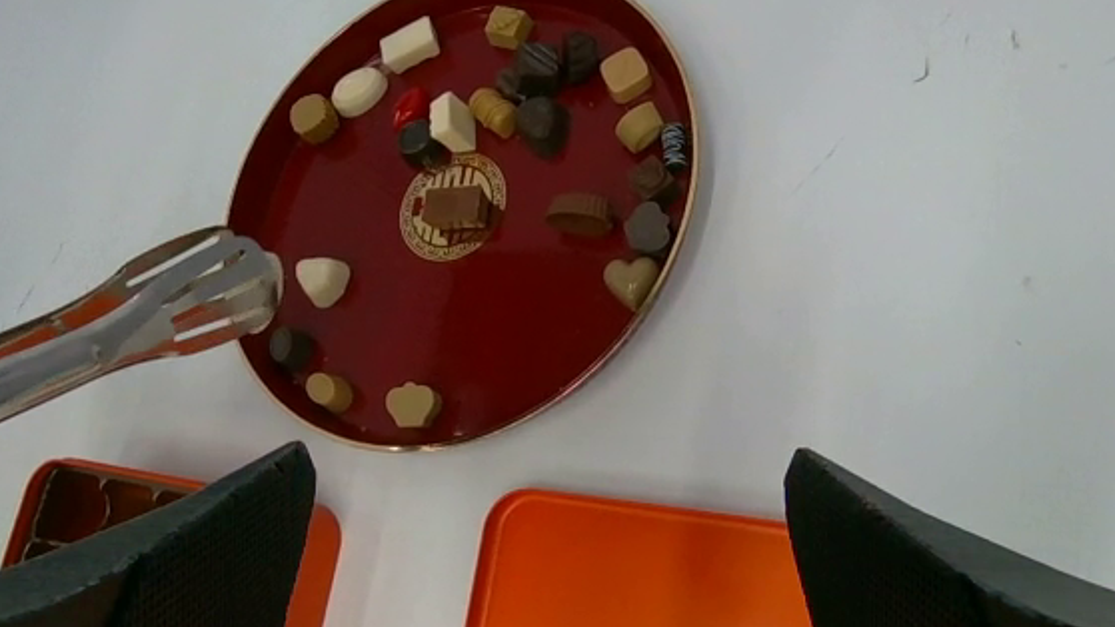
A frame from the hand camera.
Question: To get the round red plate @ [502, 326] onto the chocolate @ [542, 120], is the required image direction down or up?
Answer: up

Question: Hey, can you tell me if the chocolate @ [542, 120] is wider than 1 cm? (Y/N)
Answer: Y

